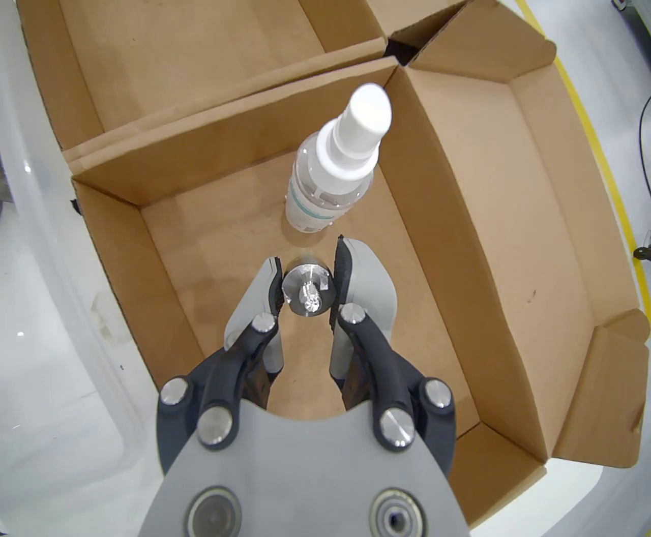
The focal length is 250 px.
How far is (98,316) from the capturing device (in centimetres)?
18.7

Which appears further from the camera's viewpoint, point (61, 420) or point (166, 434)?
point (61, 420)

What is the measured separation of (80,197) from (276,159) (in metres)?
0.133

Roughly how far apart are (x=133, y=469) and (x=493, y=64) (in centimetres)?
47.0

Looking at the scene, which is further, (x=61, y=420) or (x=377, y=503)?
(x=61, y=420)

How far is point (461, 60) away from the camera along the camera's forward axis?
176mm

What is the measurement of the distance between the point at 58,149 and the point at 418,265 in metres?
0.323

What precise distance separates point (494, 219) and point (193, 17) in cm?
30.4

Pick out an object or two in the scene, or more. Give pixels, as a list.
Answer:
- small metal cylinder (303, 297)

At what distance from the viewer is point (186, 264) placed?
194 millimetres

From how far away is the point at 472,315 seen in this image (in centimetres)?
19.2

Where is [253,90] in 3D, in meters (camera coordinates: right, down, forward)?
(-0.038, -0.100, 0.142)

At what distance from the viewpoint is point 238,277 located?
0.657 ft

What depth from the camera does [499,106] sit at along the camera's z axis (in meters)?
0.227

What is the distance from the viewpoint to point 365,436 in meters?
0.056

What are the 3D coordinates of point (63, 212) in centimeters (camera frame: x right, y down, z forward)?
(-20.3, -3.7, 18.4)

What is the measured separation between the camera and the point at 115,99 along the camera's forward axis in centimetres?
18.8

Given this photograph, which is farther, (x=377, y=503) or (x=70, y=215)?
(x=70, y=215)
